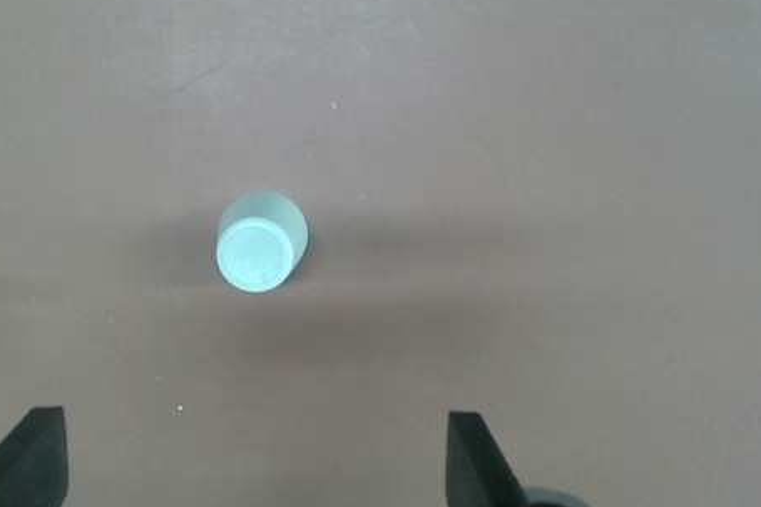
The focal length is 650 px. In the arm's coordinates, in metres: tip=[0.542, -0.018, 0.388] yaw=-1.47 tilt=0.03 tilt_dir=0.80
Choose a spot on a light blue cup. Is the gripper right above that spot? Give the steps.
Light blue cup: pixel (263, 226)
Going straight down, the gripper lands at: (297, 226)
Gap right in the picture ≈ -0.023 m
Gap up in the picture ≈ 0.006 m
Picture right, in the arm's axes = (cos(yaw), sin(yaw)) = (cos(-1.47), sin(-1.47)) = (0.101, -0.995)
Picture up, in the arm's axes = (-sin(yaw), cos(yaw)) = (0.995, 0.101)
Move = gap right * picture right + gap up * picture up = -0.023 * (0.101, -0.995) + 0.006 * (0.995, 0.101) = (0.004, 0.023) m
Target = tip + move = (0.542, -0.018) + (0.004, 0.023) = (0.546, 0.005) m
Distance to move = sqrt(0.004^2 + 0.023^2) = 0.023 m
Lined up (within 0.02 m)? 0.023 >= 0.02, so no
